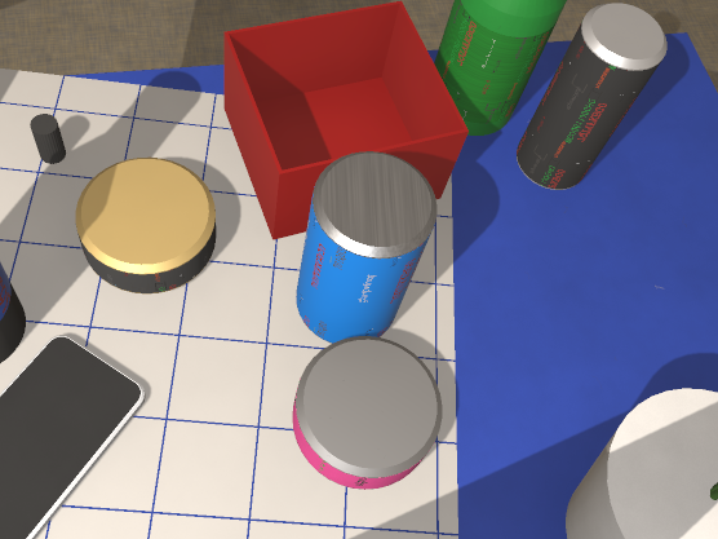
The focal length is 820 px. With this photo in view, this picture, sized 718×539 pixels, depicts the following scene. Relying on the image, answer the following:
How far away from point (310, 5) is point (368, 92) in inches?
51.57

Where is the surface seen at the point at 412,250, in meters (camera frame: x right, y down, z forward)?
(0.027, -0.010, 0.419)

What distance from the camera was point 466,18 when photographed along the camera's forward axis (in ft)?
1.747

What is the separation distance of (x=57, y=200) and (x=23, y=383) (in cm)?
13.1

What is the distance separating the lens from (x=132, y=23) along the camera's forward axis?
1739mm

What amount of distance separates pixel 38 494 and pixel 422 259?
279 millimetres

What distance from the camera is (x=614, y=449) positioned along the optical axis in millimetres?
404

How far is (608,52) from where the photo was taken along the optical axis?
0.485 meters

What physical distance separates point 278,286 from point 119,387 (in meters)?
0.119

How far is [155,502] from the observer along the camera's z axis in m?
0.455

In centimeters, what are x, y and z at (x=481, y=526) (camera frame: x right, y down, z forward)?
(7.1, 15.0, 47.5)

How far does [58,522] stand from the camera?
1.451 feet

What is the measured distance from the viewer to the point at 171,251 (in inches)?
19.36

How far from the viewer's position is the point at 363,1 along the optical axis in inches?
73.46

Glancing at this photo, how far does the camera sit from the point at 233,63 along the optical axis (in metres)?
0.524

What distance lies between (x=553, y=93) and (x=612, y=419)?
213 millimetres

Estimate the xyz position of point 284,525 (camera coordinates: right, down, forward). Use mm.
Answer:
(-42, 144, 459)
